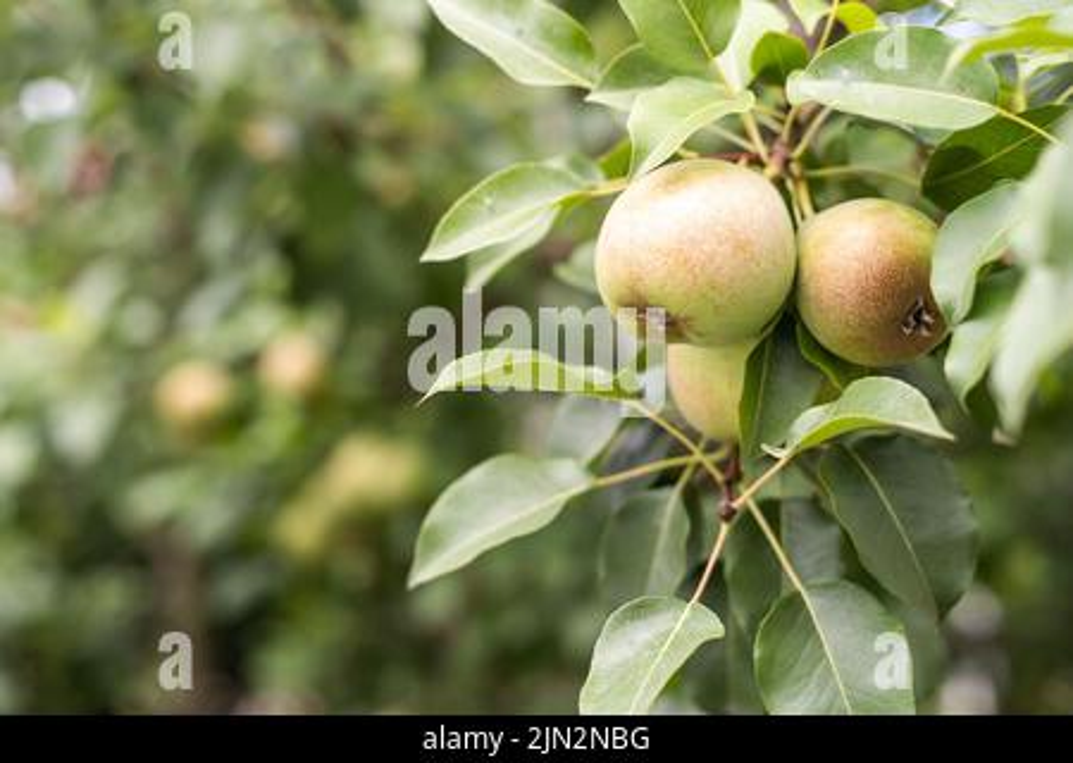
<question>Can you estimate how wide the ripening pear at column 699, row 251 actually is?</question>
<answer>2.4 inches</answer>
